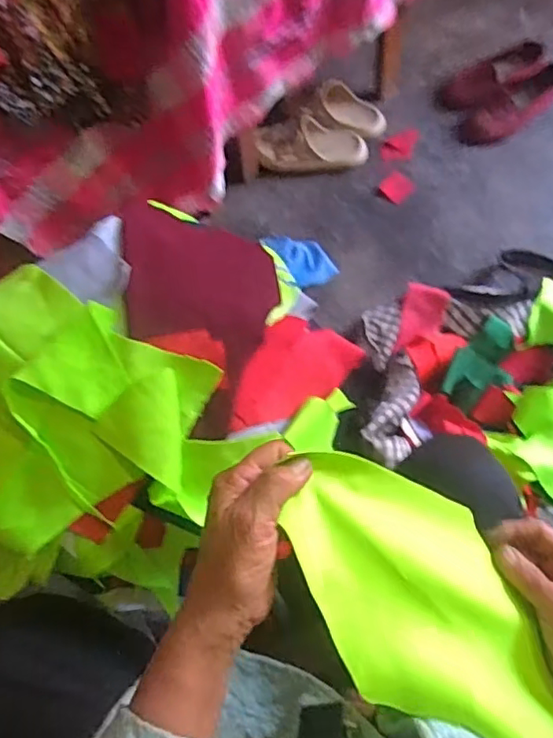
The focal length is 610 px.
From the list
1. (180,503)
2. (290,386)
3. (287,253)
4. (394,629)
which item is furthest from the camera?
(287,253)

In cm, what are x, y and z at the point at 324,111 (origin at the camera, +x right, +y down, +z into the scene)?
(9.6, -51.4, 122.1)

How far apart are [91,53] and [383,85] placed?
0.680 m

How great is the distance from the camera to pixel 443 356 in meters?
0.953

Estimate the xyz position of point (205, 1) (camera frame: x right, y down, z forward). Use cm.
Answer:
(-8.5, -43.8, 73.1)

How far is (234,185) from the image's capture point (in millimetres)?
1193

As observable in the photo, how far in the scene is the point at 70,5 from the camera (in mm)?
710

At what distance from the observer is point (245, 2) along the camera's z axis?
77.1cm

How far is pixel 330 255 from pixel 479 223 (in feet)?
0.944

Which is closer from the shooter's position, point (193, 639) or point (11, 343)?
point (193, 639)

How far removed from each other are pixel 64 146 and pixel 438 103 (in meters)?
0.802

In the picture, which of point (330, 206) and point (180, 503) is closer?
point (180, 503)

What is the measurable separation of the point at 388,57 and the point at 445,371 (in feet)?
2.198

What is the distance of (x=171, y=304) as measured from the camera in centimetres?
50.8

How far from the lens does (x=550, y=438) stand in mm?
886

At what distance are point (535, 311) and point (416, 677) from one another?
0.769 metres

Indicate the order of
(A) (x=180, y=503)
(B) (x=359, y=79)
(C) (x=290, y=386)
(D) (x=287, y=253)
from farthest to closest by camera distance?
1. (B) (x=359, y=79)
2. (D) (x=287, y=253)
3. (C) (x=290, y=386)
4. (A) (x=180, y=503)

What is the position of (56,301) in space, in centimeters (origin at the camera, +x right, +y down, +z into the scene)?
(-18.3, -5.6, 50.2)

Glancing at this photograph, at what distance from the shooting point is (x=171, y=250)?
0.541 metres

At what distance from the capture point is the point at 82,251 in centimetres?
54.1

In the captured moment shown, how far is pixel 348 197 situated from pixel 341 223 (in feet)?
0.209

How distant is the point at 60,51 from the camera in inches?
28.48
